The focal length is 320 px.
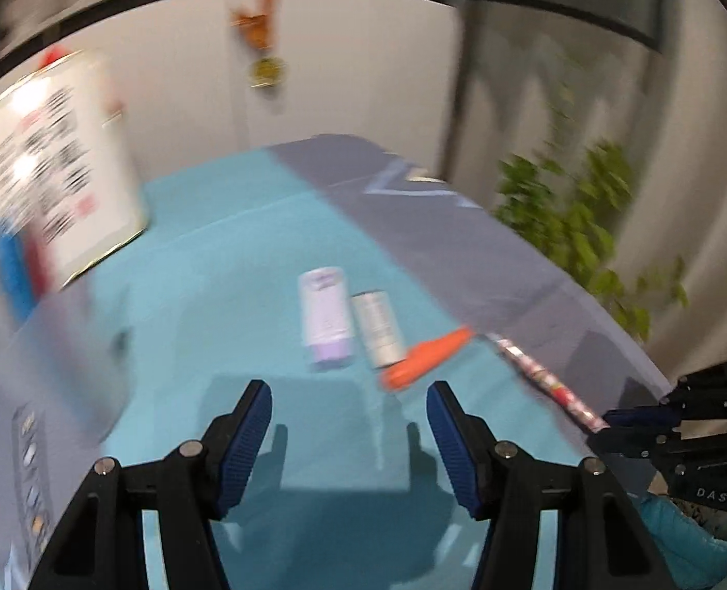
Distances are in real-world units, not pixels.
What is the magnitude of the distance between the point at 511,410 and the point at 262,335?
0.164 meters

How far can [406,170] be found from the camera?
388mm

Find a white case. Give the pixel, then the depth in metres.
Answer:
(379, 329), 0.199 metres

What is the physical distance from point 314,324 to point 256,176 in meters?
0.260

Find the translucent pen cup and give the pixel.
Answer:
[63, 352]

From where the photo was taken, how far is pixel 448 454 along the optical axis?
0.088 m

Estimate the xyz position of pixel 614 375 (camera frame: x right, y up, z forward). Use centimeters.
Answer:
(19.8, -6.1, 18.5)

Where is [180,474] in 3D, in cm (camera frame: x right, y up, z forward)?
(-4.5, -4.4, 5.9)

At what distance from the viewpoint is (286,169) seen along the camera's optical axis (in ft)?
1.241

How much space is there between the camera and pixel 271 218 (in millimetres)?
293

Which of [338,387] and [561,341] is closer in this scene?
[338,387]

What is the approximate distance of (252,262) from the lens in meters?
0.247

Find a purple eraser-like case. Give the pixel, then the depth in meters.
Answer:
(327,316), 0.196 meters

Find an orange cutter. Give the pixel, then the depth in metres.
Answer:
[425, 360], 0.183 metres

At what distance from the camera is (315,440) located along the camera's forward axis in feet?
0.497

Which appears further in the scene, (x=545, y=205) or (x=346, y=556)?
(x=545, y=205)

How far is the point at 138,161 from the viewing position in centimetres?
45.8

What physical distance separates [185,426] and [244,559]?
0.081 m

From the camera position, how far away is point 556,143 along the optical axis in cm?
56.2

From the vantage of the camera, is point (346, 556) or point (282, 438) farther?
point (282, 438)

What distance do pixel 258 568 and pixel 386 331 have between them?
0.511 ft
